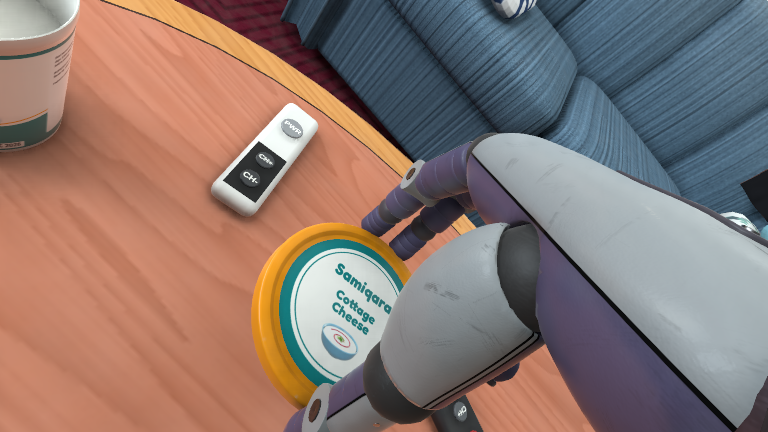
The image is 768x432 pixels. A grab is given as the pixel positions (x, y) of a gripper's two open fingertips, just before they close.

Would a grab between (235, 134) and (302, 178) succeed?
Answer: Yes

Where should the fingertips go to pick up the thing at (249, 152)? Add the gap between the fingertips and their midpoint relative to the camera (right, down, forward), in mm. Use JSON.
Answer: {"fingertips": [[241, 136], [296, 177]], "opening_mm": 64, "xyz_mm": [-113, -58, 364]}

